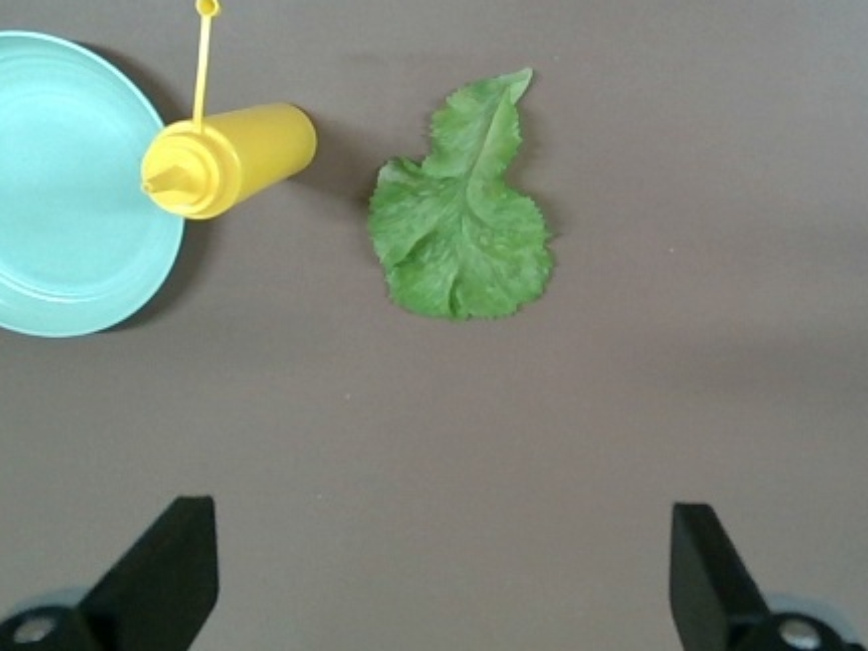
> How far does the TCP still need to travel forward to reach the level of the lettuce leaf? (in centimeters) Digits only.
34.6
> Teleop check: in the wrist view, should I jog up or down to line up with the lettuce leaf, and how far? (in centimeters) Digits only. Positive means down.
-2.8
